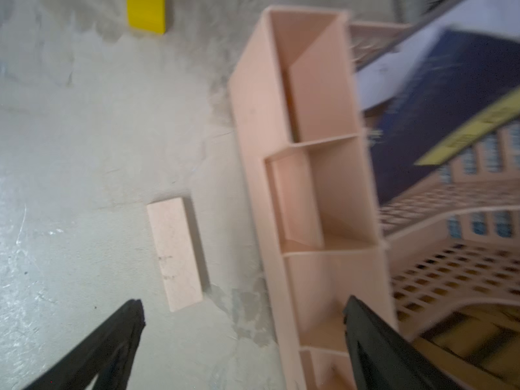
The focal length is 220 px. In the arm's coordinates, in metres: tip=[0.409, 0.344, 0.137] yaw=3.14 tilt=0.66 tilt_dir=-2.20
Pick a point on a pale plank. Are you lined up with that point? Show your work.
Pale plank: pixel (175, 258)
Spot straight below the gripper: (194, 260)
Gap right in the picture ≈ -0.016 m
Gap up in the picture ≈ 0.003 m
Picture right, in the arm's axes = (cos(yaw), sin(yaw)) = (cos(3.14), sin(3.14)) = (-1.000, 0.002)
Picture up, in the arm's axes = (-sin(yaw), cos(yaw)) = (-0.002, -1.000)
Move = gap right × picture right + gap up × picture up = -0.016 × (-1.000, 0.002) + 0.003 × (-0.002, -1.000) = (0.016, -0.003) m
New position = tip + move = (0.409, 0.344) + (0.016, -0.003) = (0.425, 0.341) m
Length of the move = √(0.016² + (-0.003)²) = 0.016 m
Lined up (within 0.02 m)? 0.016 < 0.02, so yes
